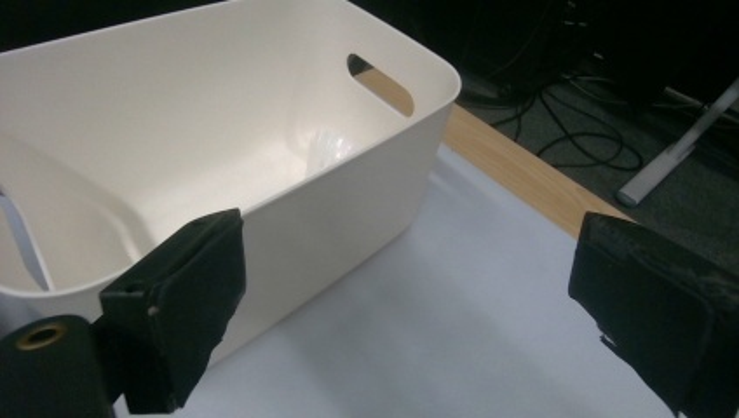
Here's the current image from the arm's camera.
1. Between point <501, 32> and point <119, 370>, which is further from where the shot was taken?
point <501, 32>
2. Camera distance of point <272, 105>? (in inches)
14.4
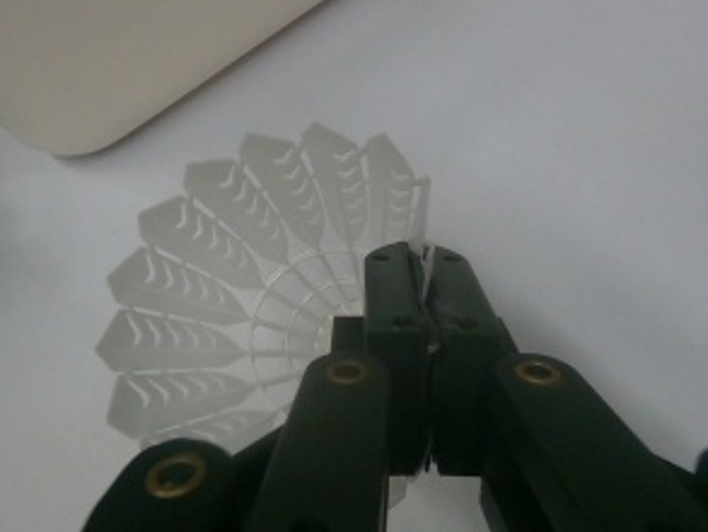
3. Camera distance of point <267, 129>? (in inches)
9.1
